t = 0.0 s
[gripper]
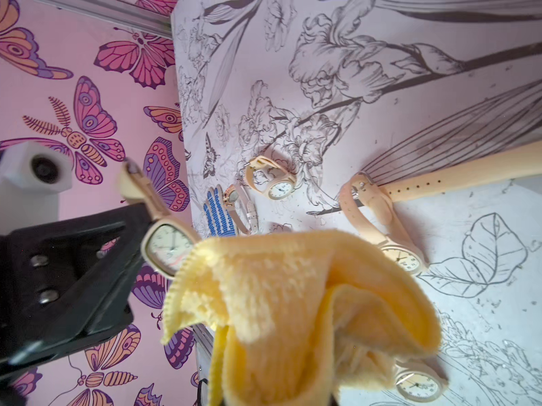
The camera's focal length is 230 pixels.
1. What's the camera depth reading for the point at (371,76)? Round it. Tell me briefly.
Roughly 18 centimetres from the viewpoint.
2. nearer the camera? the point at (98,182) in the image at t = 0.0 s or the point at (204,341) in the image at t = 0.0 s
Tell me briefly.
Closer: the point at (98,182) in the image at t = 0.0 s
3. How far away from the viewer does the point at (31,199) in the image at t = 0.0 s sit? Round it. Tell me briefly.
Maybe 17 centimetres.
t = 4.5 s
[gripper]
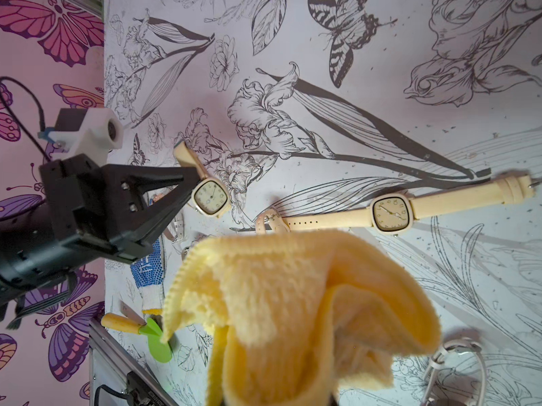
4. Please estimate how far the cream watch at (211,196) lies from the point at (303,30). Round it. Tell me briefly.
Close to 19 centimetres.
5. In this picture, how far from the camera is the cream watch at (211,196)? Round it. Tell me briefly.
Close to 23 centimetres.
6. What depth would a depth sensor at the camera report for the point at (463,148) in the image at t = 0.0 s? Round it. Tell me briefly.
Its depth is about 14 centimetres.
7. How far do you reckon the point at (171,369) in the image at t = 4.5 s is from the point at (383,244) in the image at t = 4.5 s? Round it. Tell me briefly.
My estimate is 44 centimetres.
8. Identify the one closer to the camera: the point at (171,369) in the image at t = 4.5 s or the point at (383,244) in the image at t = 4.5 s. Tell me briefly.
The point at (383,244) in the image at t = 4.5 s is closer to the camera.
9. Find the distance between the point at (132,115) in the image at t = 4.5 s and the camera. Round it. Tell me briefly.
44 centimetres.
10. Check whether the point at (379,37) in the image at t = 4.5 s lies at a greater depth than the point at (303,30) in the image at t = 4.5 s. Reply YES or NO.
NO
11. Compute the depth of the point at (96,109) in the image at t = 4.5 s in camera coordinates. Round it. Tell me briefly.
Depth: 23 centimetres.
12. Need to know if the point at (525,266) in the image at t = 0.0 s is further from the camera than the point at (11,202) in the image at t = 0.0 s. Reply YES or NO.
NO
